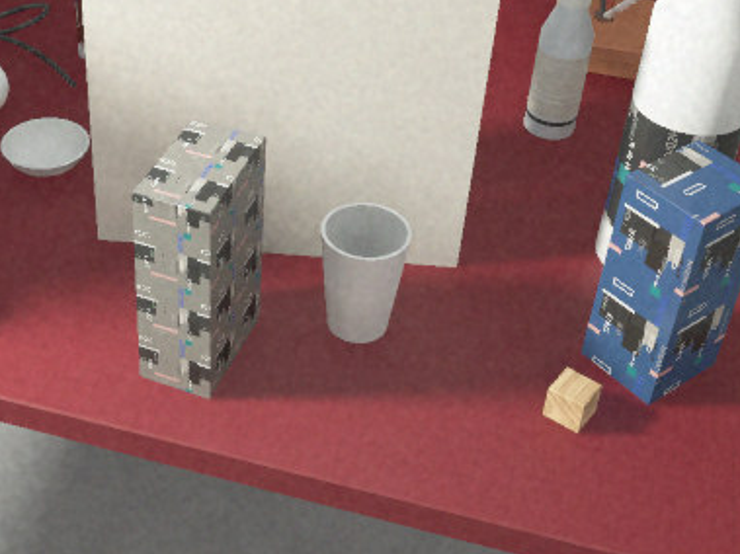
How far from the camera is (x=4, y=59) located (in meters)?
1.27

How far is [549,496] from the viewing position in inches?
35.46

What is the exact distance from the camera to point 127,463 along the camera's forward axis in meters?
2.03

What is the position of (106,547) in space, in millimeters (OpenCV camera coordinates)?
(-400, 411, 1901)

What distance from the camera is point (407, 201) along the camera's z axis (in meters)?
1.03

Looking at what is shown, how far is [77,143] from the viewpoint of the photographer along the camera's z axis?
114.8 centimetres

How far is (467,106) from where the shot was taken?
970 mm

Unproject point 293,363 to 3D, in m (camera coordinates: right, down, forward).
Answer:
(-0.059, 0.067, 0.974)

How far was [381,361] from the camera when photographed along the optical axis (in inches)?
38.76

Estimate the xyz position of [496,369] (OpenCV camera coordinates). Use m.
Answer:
(0.097, 0.071, 0.990)

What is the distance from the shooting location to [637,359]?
3.163 feet

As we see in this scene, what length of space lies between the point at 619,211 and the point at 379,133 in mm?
195

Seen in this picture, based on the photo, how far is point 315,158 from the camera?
1.00 m
